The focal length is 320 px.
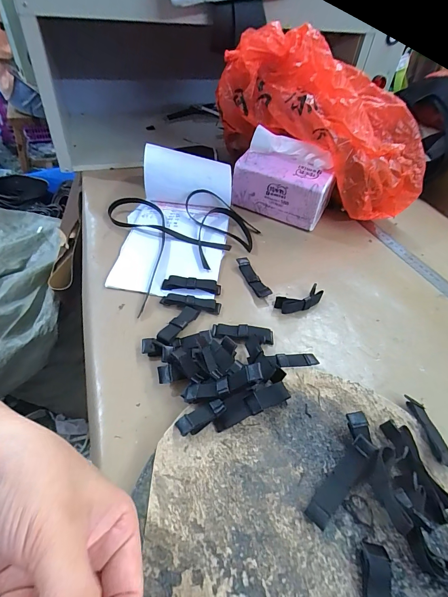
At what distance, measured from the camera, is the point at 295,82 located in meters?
0.41

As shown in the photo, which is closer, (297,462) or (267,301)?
(297,462)

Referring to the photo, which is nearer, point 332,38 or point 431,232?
point 431,232

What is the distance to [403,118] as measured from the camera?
18.61 inches

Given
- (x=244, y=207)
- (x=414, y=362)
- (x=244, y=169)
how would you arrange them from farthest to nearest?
(x=244, y=207) > (x=244, y=169) > (x=414, y=362)

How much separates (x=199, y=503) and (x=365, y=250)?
39.8 centimetres

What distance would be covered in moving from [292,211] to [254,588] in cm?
42.6

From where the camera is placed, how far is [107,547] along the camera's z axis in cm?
16.5

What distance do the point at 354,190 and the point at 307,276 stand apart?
0.472 feet

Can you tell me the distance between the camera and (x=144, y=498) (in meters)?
0.22

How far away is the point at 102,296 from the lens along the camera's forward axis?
36.2 centimetres

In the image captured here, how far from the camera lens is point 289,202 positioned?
1.533ft

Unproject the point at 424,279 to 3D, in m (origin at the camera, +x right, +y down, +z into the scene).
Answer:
(0.271, -0.026, 0.429)

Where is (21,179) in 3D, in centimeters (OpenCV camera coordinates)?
(-90.2, -53.2, 141.1)

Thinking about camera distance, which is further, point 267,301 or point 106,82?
point 106,82

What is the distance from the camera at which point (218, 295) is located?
378 mm

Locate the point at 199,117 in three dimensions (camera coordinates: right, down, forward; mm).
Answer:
(-61, -445, 779)

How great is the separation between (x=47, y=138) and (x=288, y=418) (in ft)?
7.18

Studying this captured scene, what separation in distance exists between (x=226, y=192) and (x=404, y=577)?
1.468 ft

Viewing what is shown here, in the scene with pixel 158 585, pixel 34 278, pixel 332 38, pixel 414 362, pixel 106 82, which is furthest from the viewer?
pixel 34 278

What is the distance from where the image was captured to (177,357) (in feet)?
0.96

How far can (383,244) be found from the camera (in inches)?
18.98

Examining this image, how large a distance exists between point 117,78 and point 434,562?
0.87 metres
